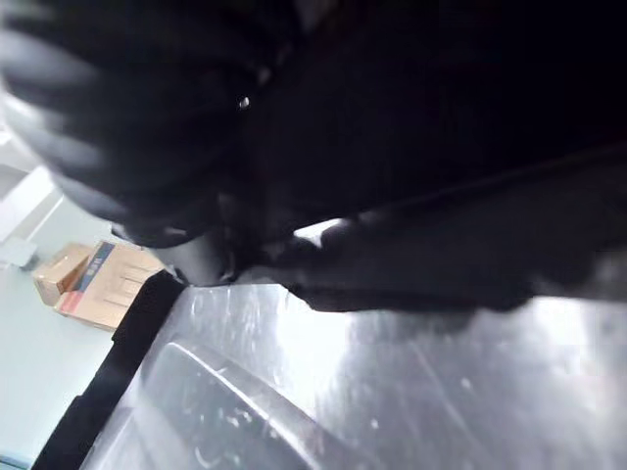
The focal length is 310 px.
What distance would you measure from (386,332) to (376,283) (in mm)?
10

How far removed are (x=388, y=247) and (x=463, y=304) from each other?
0.72 inches

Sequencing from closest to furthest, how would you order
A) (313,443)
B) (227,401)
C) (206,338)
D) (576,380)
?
(576,380), (313,443), (227,401), (206,338)

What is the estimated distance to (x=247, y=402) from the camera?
0.083 m

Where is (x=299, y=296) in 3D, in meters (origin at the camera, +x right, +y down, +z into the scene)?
(0.000, 0.013, 0.085)

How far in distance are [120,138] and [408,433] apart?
0.227 ft

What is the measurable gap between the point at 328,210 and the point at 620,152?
1.97 inches

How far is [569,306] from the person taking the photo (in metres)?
0.043

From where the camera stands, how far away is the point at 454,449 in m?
0.047

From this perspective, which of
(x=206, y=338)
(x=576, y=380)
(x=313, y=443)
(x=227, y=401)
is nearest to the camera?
(x=576, y=380)

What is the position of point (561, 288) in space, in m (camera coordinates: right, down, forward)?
(0.038, 0.005, 0.044)

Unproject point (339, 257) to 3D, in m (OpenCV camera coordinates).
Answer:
(0.010, 0.002, 0.074)

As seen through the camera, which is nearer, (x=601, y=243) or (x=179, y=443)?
(x=601, y=243)

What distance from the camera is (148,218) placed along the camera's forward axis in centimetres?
6.8

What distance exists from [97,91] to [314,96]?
3.4cm

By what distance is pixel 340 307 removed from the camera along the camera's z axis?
2.91 inches

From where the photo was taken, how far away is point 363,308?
6.8cm

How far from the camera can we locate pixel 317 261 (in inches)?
3.11

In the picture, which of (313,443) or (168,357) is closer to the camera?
(313,443)

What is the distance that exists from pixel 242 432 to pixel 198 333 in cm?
5.8

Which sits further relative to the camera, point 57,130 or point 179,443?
point 179,443

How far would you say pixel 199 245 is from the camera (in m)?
0.082

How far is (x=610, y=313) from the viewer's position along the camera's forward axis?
40 mm
